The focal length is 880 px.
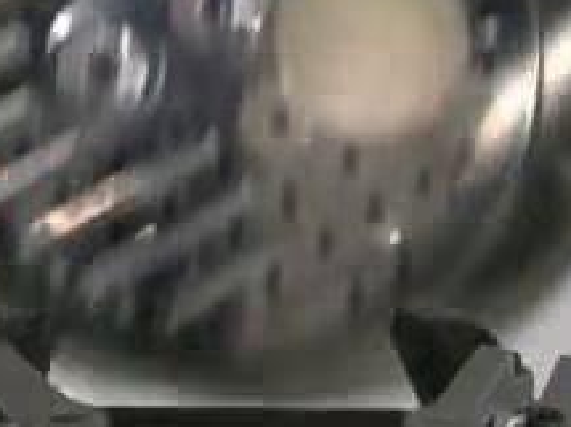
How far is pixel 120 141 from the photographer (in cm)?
33.3

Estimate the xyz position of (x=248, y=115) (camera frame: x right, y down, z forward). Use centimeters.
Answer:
(-1.6, -3.9, 34.7)

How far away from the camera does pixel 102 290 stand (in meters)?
0.33

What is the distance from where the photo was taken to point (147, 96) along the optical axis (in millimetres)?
337

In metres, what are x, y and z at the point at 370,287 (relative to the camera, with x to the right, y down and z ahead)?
(0.032, 0.028, 0.354)

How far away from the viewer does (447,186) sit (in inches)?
14.42

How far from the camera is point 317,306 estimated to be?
0.35m

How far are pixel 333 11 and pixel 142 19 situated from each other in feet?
0.25

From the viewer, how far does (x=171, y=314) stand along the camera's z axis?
332 millimetres

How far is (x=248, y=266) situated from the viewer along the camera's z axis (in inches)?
13.43

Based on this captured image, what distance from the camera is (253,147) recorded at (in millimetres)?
347

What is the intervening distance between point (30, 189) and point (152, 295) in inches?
2.38

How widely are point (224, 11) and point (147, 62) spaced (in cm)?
3.8

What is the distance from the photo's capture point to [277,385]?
30.4 centimetres

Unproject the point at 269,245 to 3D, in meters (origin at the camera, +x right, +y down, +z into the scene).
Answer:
(-0.007, 0.012, 0.345)

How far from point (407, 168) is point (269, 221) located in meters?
0.06
